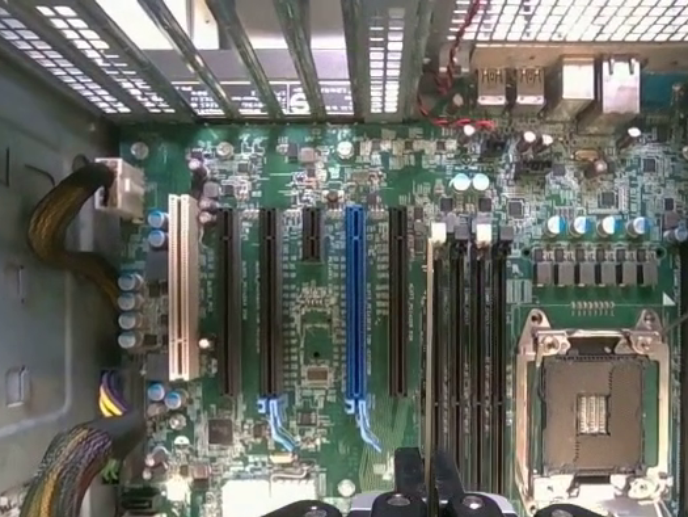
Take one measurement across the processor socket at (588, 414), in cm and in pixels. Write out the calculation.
Real size ≈ 7.5 cm
Opposite edges: (518, 414), (668, 414)
Size in pixels = 668 - 518 = 150 px
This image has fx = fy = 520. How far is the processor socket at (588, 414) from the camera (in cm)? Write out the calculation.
Depth = focal length × real size / size in pixels = 520 × 7.5 / 150 = 26.0 cm
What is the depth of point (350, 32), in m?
0.169
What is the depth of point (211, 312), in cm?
24.7
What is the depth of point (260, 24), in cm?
16.7
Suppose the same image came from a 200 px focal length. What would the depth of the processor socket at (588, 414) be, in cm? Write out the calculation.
Depth = focal length × real size / size in pixels = 200 × 7.5 / 150 = 10.0 cm
